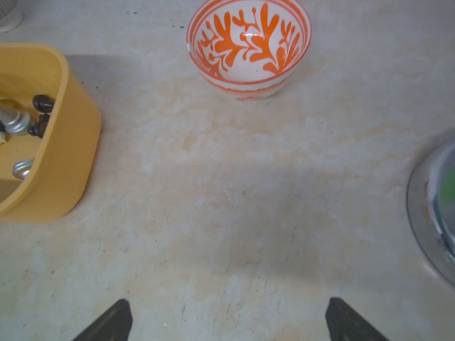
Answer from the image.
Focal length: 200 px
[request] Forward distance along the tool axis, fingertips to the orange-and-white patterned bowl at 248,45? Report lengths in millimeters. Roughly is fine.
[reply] 210 millimetres along the approach axis.
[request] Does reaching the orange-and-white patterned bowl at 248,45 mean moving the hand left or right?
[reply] Going by the photo, right.
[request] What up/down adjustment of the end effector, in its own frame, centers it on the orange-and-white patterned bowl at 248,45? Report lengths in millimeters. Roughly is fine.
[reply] Roughly 120 millimetres up.
